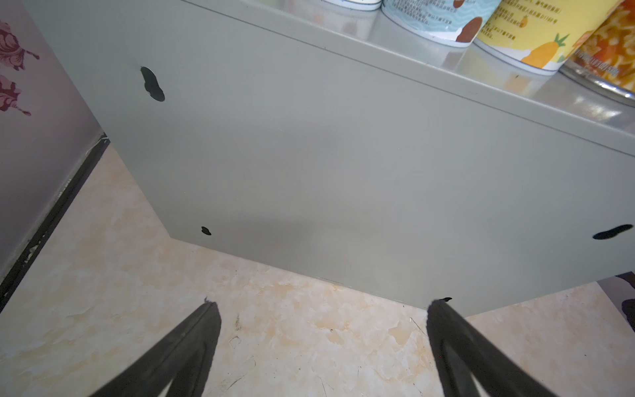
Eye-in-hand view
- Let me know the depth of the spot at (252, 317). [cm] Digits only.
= 33.6
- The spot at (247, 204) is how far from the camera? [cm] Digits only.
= 25.4
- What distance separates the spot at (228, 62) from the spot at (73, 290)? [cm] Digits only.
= 39.0
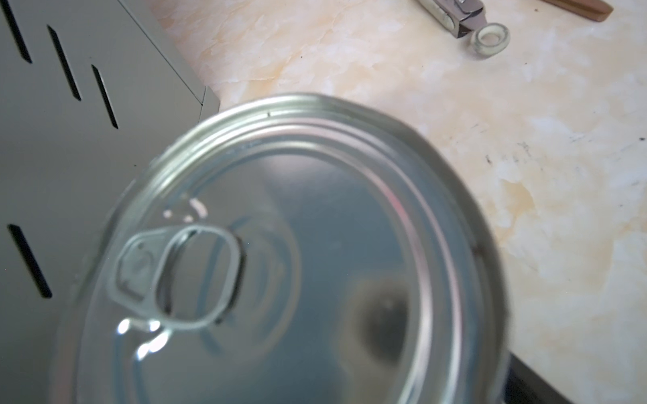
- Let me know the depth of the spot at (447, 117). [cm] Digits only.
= 18.4
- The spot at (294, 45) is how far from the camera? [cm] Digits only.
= 24.6
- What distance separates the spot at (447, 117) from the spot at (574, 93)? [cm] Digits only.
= 7.7
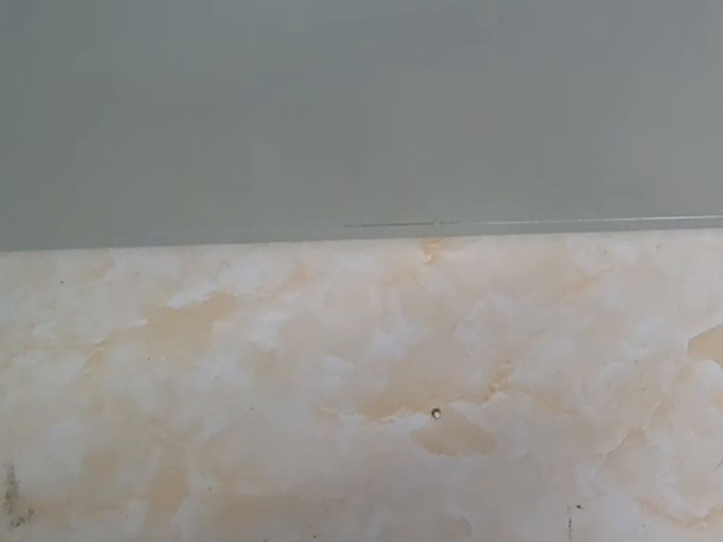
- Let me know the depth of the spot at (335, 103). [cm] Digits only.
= 23.0
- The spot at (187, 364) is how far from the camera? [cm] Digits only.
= 30.3
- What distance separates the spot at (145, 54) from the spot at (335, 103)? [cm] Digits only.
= 4.6
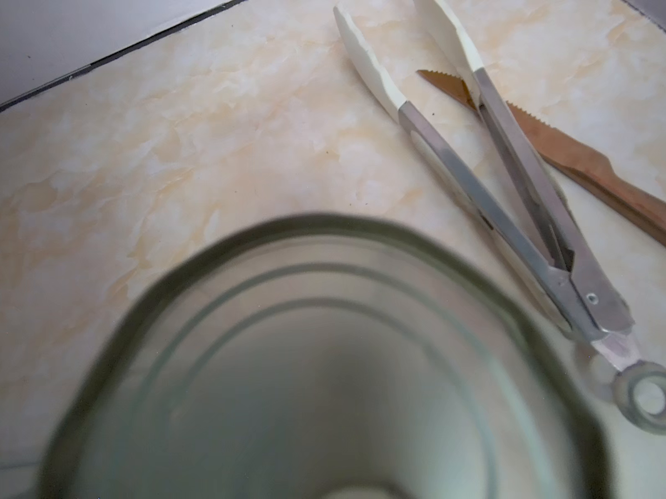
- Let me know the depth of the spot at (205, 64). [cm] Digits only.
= 21.8
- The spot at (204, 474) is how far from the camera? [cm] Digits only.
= 7.0
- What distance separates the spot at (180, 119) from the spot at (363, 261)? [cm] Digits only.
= 16.8
